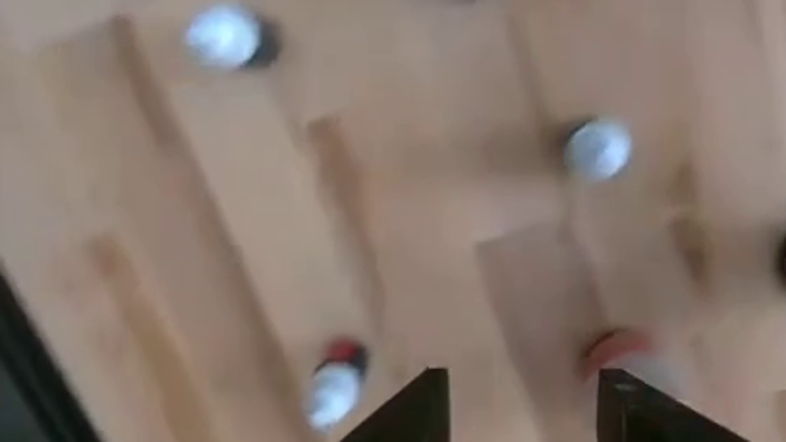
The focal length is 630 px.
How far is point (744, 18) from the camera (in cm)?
21.7
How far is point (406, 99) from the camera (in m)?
0.228
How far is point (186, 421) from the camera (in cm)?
26.9
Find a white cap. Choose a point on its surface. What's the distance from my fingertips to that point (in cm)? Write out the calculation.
Where the fingertips would meet: pixel (530, 393), depth ≈ 10.9 cm
White cap: pixel (224, 29), depth ≈ 18.6 cm
Forward = object depth - fingertip depth = 18.6 - 10.9 = 7.7 cm
Right of the fingertips ≈ -8.4 cm
Down from the fingertips ≈ -9.5 cm
Distance = √(forward² + right² + down²) = √(7.7² + (-8.4)² + (-9.5)²) = 14.8 cm
